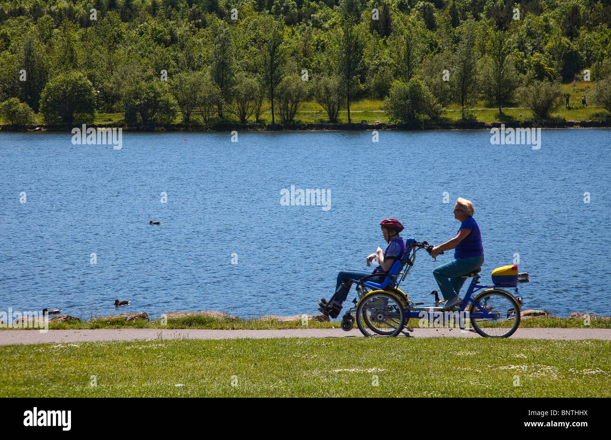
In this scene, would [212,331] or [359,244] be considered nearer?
[212,331]

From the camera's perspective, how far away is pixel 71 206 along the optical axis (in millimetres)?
52062

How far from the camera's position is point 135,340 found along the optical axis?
1353 centimetres

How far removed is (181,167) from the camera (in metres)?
78.0

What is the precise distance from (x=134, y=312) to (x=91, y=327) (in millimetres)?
5599

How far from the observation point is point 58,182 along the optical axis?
65.2m

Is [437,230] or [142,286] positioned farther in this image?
[437,230]

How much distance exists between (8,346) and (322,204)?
42.1m

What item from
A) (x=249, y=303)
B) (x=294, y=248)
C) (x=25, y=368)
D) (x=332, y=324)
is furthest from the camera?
(x=294, y=248)

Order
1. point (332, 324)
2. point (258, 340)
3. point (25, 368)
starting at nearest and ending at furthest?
point (25, 368)
point (258, 340)
point (332, 324)

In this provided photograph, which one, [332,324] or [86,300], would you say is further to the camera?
[86,300]

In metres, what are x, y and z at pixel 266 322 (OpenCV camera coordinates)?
(-1.19, 3.12, 17.78)

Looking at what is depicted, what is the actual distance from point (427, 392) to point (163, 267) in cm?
2561

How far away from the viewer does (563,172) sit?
68.8m

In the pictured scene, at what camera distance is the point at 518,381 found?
912cm

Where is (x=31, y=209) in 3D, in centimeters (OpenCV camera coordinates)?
(-2331, -86, 4981)

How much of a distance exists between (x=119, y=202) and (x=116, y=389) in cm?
4774

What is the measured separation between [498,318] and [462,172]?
60.6m

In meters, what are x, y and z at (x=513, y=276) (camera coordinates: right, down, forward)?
(4.43, 1.21, 12.45)

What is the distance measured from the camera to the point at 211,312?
20.0 meters

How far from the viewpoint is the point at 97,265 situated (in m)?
32.6

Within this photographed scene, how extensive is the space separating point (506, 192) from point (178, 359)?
51.4m

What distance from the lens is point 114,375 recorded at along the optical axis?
9.96 metres
